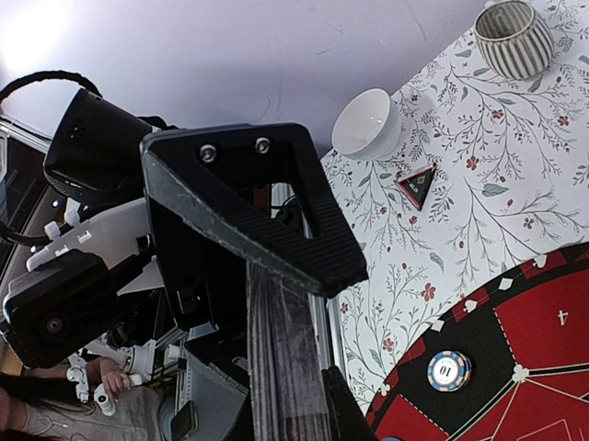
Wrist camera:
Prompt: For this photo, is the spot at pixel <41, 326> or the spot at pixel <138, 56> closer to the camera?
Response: the spot at pixel <41, 326>

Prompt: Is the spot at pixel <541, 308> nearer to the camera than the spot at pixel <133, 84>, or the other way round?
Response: the spot at pixel <541, 308>

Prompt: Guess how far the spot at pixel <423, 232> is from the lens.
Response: 35.8 cm

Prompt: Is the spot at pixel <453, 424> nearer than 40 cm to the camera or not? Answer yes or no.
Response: yes

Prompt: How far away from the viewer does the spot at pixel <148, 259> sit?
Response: 13.8 cm

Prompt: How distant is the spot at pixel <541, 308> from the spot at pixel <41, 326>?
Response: 34.3 cm

